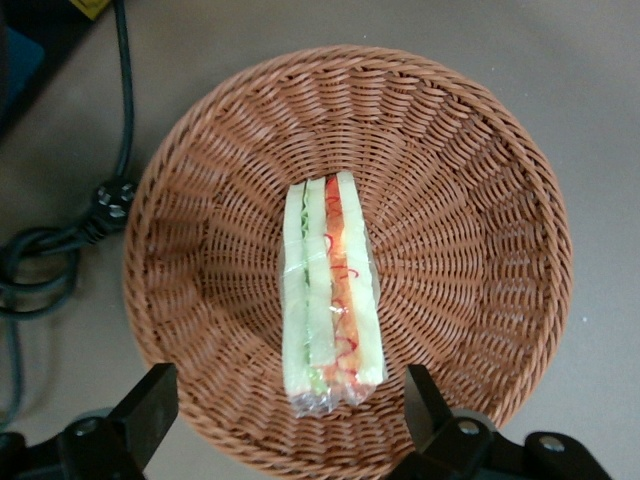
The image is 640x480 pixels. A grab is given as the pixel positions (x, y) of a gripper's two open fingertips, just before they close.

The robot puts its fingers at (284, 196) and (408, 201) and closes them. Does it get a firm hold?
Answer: No

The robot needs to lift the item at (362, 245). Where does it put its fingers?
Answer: [[259, 326], [398, 300]]

